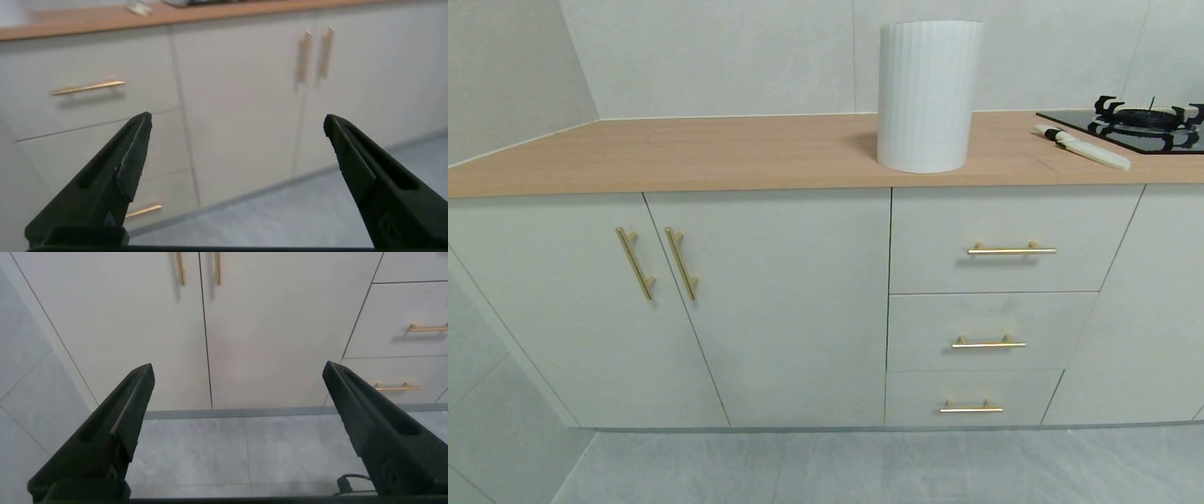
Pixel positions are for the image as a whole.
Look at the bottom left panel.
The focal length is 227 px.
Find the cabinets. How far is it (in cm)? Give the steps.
Position in the image: (281, 329)
Opposite edges: (56, 331), (407, 331)
Size in the image = 407 - 56 = 351 px
Real size ~ 99.1 cm
Distance from the camera = focal length * real size / size in the image = 227 * 99.1 / 351 = 64.1 cm
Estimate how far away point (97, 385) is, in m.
0.731
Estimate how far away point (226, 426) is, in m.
0.930
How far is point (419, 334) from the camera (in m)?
0.663
